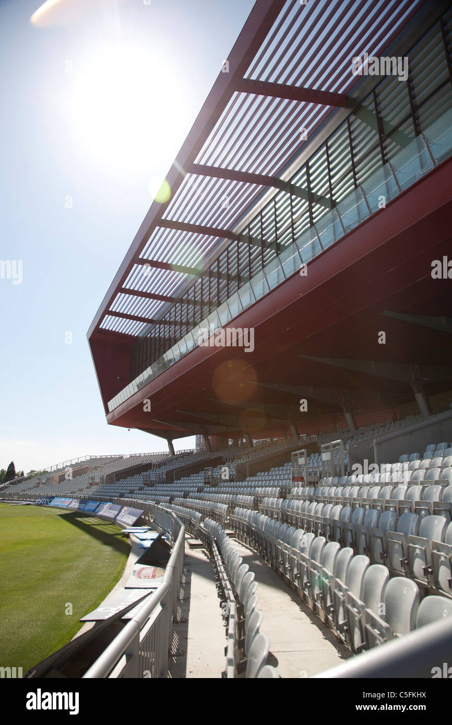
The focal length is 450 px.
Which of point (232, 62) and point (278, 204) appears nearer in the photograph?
point (232, 62)

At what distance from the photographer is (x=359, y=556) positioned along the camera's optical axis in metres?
4.21

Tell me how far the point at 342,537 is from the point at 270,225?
18.6 meters

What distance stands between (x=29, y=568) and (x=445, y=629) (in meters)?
11.8

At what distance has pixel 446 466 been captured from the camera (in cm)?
852

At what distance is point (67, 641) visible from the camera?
5855mm

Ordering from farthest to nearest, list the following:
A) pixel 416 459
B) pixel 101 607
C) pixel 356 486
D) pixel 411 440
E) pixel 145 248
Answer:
pixel 145 248, pixel 411 440, pixel 416 459, pixel 356 486, pixel 101 607

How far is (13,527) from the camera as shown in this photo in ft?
62.7

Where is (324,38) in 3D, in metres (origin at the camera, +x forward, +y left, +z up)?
(13.02, -2.87, 9.47)

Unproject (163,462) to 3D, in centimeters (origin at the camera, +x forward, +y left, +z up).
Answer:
(4131, 583, -927)

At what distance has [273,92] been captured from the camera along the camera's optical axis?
1352cm

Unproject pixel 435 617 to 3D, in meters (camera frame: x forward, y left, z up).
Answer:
(2.59, -1.22, -1.49)

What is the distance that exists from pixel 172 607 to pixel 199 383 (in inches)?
724

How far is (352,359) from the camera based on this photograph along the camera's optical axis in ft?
66.1

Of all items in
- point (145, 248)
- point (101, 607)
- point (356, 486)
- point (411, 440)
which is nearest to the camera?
point (101, 607)

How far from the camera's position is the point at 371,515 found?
20.5ft

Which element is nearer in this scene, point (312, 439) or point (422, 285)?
point (422, 285)

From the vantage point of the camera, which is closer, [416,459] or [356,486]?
[356,486]

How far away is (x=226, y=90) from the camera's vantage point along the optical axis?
526 inches

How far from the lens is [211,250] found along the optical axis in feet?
88.4

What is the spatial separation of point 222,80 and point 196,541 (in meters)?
13.6

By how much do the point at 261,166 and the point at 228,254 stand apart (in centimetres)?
821
